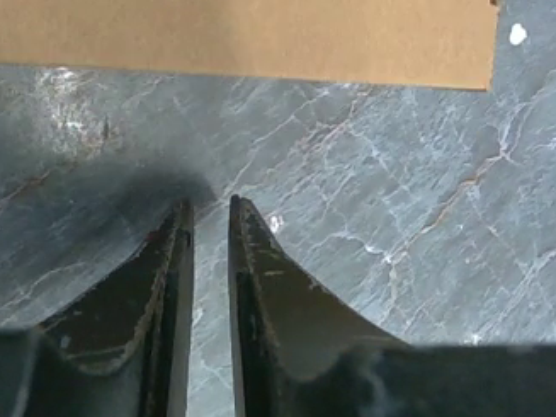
Tell me whether the spot at (111, 305) is closer to the camera than the spot at (312, 12). Format: JSON
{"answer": true}
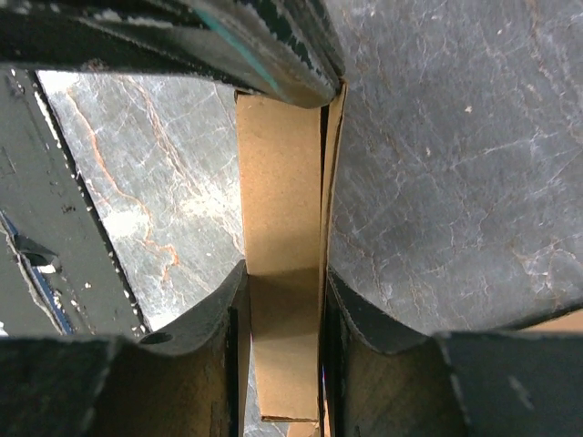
Tell me whether the spot at (251, 250) is closer to the camera than the spot at (455, 290). Format: JSON
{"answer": true}
